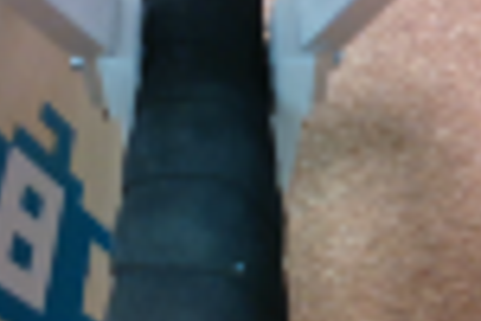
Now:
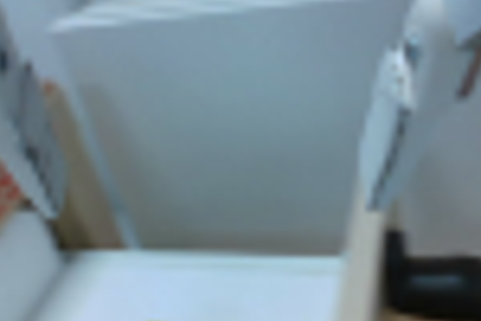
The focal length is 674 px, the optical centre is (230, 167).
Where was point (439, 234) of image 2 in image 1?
out of view
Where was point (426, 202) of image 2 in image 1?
out of view
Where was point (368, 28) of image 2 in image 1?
out of view
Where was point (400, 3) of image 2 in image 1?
out of view
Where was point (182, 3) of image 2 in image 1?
out of view
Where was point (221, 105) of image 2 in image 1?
out of view
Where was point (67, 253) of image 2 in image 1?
out of view
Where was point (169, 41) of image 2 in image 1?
out of view
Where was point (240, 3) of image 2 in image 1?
out of view
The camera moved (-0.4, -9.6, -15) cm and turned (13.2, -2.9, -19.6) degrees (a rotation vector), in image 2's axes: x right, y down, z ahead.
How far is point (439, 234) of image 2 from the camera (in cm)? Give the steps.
Same point in image 1: out of view, so can't triangulate
Depth ~ 52.7 cm
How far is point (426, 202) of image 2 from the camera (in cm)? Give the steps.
Same point in image 1: out of view, so can't triangulate
Depth ~ 51.0 cm
